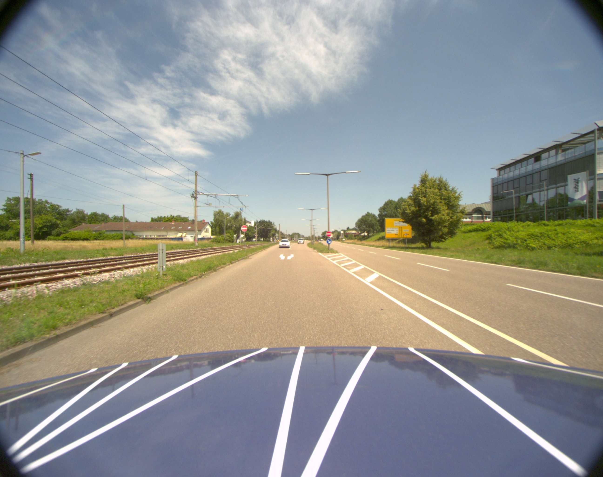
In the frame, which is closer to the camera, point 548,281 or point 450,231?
point 548,281

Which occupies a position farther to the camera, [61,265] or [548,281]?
[61,265]

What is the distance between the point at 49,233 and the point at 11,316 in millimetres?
89506

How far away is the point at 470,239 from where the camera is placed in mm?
29794

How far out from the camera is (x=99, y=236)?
198ft

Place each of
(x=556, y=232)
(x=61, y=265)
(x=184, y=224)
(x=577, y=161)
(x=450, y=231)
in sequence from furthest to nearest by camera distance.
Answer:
(x=184, y=224), (x=577, y=161), (x=450, y=231), (x=556, y=232), (x=61, y=265)

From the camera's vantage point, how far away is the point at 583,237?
18.0 m

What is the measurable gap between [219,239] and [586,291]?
201ft

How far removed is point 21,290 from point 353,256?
18832mm

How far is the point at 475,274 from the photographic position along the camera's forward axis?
9.17 metres

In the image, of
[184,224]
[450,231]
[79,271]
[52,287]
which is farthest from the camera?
[184,224]

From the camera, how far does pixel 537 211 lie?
35383 mm

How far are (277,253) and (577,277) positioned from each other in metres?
20.7

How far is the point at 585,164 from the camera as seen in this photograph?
2874cm

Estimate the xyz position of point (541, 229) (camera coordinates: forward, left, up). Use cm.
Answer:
(2324, -2624, 129)

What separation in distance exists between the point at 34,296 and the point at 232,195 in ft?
84.1

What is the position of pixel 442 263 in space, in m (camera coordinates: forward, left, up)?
(13.00, -8.61, -1.40)

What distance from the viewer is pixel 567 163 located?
30.6 metres

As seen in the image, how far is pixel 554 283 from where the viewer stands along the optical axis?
23.7ft

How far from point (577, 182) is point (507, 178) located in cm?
1641

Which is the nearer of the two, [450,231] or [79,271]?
[79,271]

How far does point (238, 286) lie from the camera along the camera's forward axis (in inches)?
305

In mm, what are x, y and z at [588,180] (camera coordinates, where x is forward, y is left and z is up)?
(28271, -38155, 8065)
